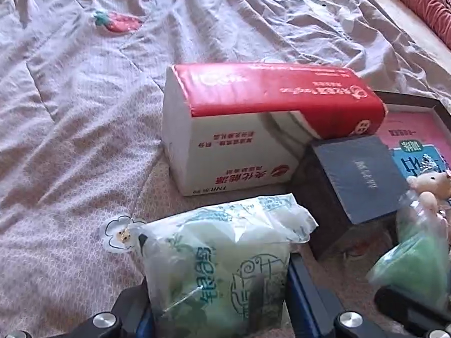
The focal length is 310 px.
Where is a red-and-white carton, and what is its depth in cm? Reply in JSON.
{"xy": [239, 125], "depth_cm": 19.7}
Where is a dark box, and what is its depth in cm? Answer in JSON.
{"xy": [350, 183], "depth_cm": 21.2}
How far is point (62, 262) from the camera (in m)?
0.182
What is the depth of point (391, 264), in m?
0.143
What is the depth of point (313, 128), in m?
0.223
